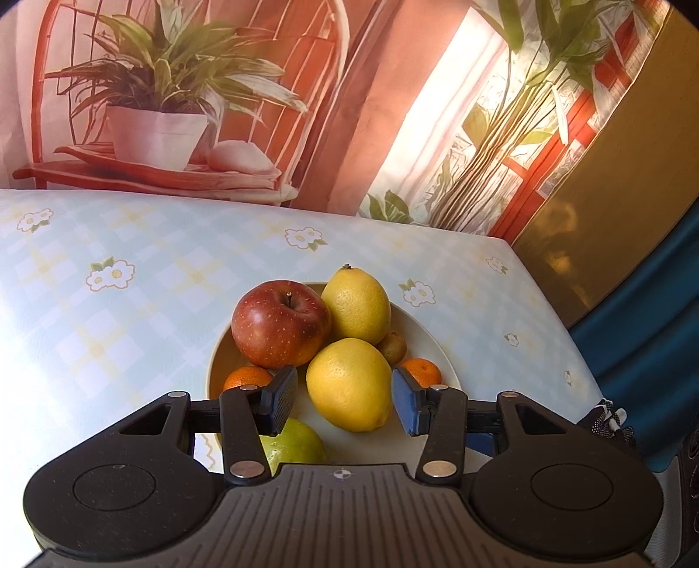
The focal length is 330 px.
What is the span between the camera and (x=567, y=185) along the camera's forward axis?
1.691 ft

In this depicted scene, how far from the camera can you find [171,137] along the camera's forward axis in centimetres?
31.9

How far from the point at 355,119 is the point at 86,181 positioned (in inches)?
14.77

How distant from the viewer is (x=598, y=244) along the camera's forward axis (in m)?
0.550

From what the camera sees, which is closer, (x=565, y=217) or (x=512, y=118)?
(x=512, y=118)

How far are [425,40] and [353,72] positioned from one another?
0.099m

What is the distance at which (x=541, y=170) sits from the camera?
49.4 cm

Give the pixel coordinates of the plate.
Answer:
(428, 345)

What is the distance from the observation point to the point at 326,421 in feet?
0.688

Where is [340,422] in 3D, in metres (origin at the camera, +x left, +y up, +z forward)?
(0.002, -0.076, 0.187)

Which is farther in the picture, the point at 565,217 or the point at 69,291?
the point at 565,217

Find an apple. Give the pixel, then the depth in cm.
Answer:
(280, 323), 18.3 cm

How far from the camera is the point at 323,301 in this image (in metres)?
0.211

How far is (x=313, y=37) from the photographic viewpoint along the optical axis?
0.887ft

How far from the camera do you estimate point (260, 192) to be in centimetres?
42.2

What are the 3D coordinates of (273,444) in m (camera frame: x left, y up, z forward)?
(0.037, -0.077, 0.153)

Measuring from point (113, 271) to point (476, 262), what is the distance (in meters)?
0.432

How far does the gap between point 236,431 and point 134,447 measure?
26 millimetres

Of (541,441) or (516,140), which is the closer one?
(541,441)
